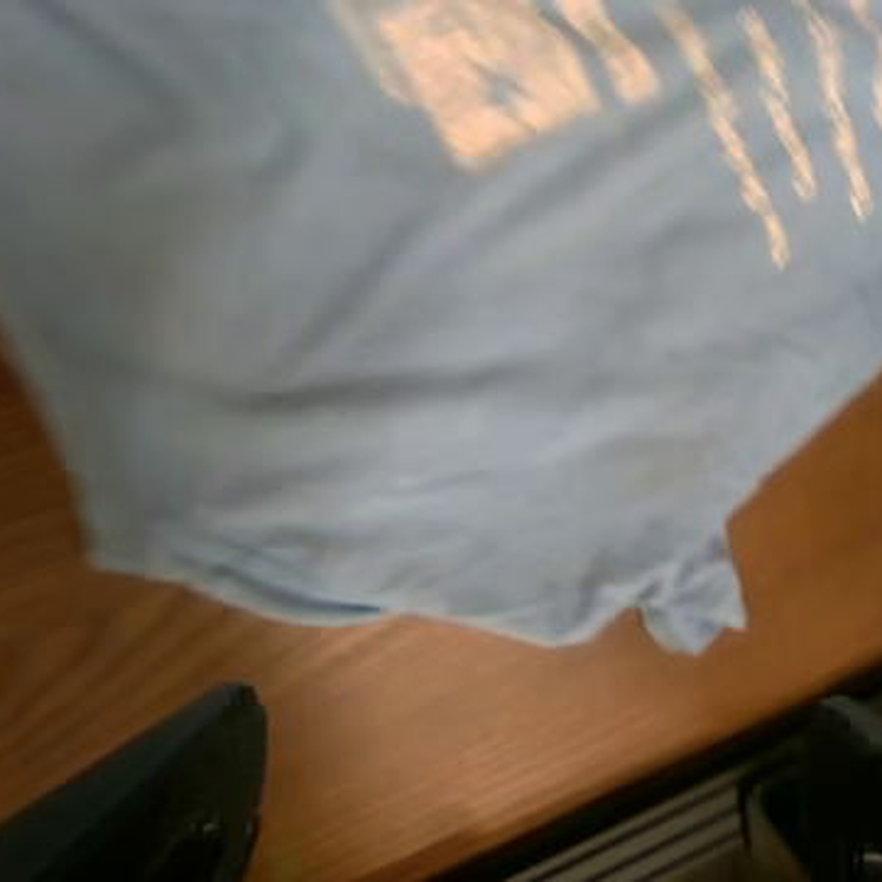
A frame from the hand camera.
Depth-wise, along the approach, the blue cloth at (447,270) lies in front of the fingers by 0.192 meters.
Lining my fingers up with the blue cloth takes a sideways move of 0.030 meters left.
